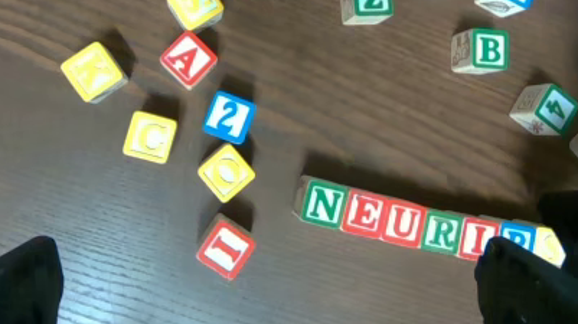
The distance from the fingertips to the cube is 9.4 inches.
